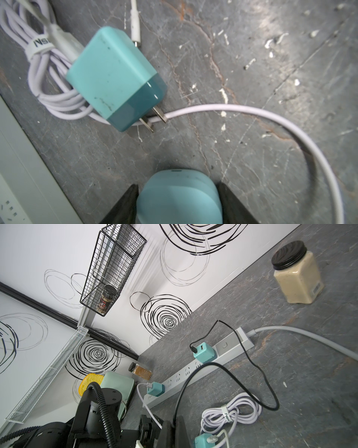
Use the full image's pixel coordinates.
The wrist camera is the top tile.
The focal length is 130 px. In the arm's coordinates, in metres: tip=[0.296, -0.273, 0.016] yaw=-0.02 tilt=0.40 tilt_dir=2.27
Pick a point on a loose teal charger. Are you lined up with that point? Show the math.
Loose teal charger: at (114, 79)
Spot straight below the gripper: (178, 184)
Offset right in the picture ≈ -0.029 m
Offset up in the picture ≈ 0.071 m
Picture right, in the arm's axes = (cos(yaw), sin(yaw)) = (cos(-0.02), sin(-0.02)) = (1.000, -0.020)
Picture up, in the arm's axes = (-sin(yaw), cos(yaw)) = (0.020, 1.000)
Move = offset right * picture right + offset up * picture up = -0.029 * (1.000, -0.020) + 0.071 * (0.020, 1.000) = (-0.028, 0.072) m
New position = tip + move = (0.296, -0.273) + (-0.028, 0.072) = (0.268, -0.201) m
Distance to move = sqrt((-0.028)^2 + 0.072^2) = 0.077 m
Lined up (within 0.02 m)? 0.077 >= 0.02, so no
